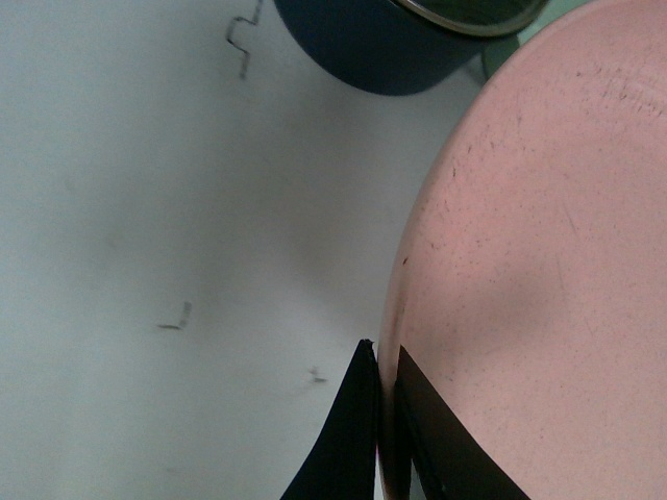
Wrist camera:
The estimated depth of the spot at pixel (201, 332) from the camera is 8.8 in.
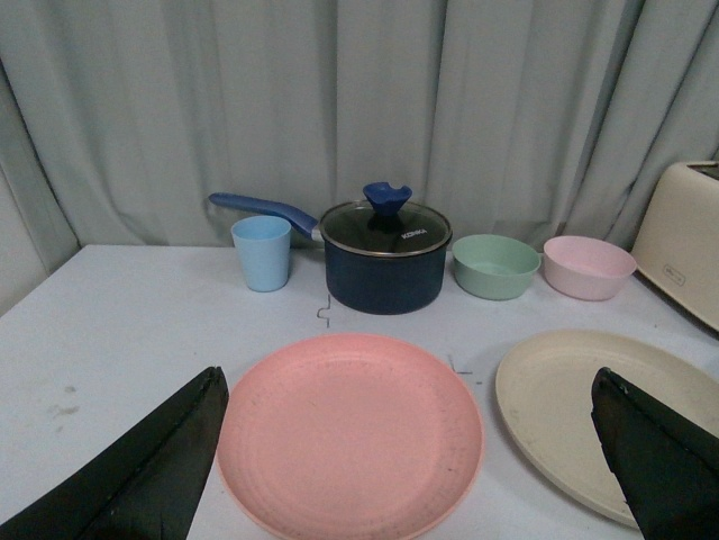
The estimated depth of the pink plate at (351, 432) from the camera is 16.0 in.
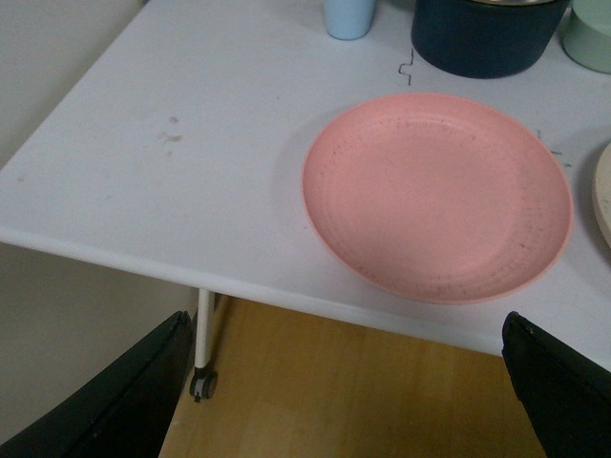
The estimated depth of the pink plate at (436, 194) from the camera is 13.9 in.
